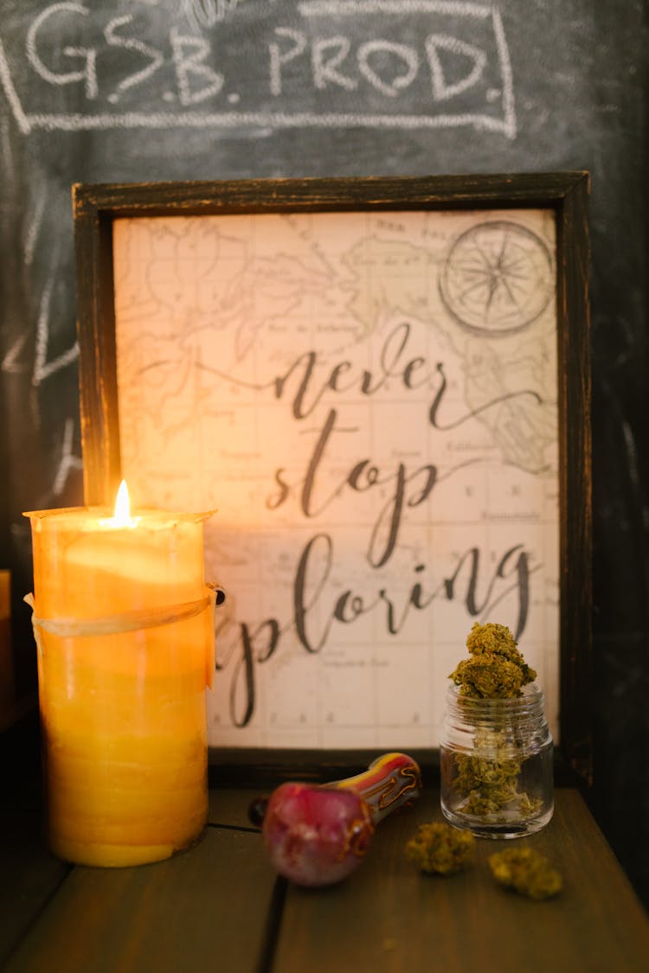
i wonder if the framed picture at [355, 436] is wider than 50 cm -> no
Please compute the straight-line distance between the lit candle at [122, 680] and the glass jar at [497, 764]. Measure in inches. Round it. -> 6 in
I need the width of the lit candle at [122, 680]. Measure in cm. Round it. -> 7 cm
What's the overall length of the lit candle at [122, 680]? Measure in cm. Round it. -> 16 cm
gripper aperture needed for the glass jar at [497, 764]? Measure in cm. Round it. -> 5 cm
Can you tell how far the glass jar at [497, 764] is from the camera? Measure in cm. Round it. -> 48 cm
